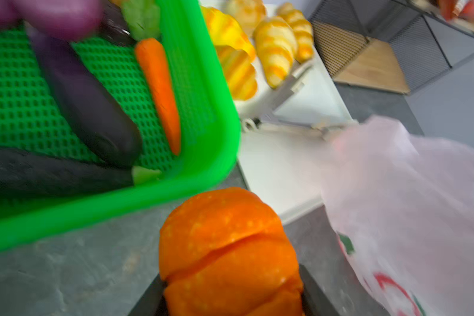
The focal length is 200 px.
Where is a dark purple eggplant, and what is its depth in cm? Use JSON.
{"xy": [114, 28], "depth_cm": 24.8}
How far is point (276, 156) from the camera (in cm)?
31.3
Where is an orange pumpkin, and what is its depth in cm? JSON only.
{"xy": [228, 266], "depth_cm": 6.8}
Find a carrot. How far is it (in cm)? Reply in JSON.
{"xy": [149, 53], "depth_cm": 24.8}
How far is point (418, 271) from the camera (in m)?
0.140
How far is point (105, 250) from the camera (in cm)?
20.6
